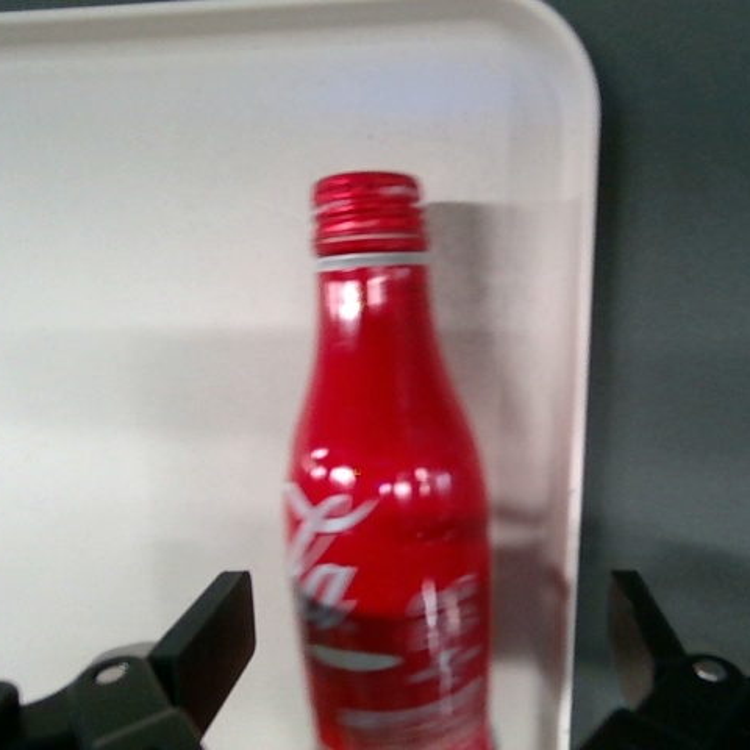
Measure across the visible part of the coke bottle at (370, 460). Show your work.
Physical size: about 4.7 cm
Edge pixels: (290, 461), (478, 459)
Size in pixels = sqrt((478 - 290)^2 + (461 - 459)^2) = 188 px
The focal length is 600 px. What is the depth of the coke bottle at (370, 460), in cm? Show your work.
Distance from the camera = focal length * physical size / size in pixels = 600 * 4.7 / 188 = 15.0 cm
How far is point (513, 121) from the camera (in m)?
0.17
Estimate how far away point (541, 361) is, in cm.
17.8
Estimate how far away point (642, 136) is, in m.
0.17
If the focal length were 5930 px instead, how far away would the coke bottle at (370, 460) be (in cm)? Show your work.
Distance from the camera = focal length * physical size / size in pixels = 5930 * 4.7 / 188 = 148.2 cm
